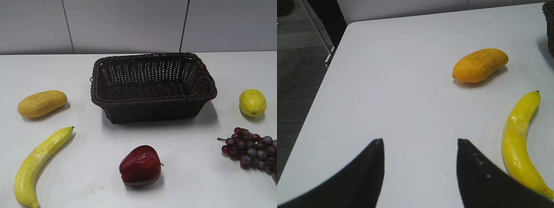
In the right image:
What is the projected distance from the fingertips to the banana at (x=521, y=143) along the approach direction?
=> ~179 millimetres
Which way, and how far, should the hand shift sideways to be centered on the banana at (x=521, y=143)?
=> Right: 156 millimetres
